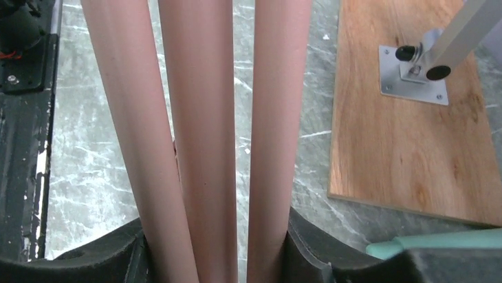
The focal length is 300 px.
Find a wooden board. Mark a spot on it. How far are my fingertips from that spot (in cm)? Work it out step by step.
Where the fingertips would meet: pixel (225, 201), depth ≈ 14.9 cm
Wooden board: pixel (415, 161), depth ≈ 39.1 cm
Ahead = object depth - fingertip depth = 39.1 - 14.9 = 24.2 cm
Right of the fingertips ≈ 24.1 cm
Down from the fingertips ≈ -2.2 cm
Total distance = √(ahead² + right² + down²) = √(24.2² + 24.1² + (-2.2)²) = 34.2 cm
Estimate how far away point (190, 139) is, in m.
0.085
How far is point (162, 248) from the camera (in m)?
0.087
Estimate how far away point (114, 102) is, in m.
0.068
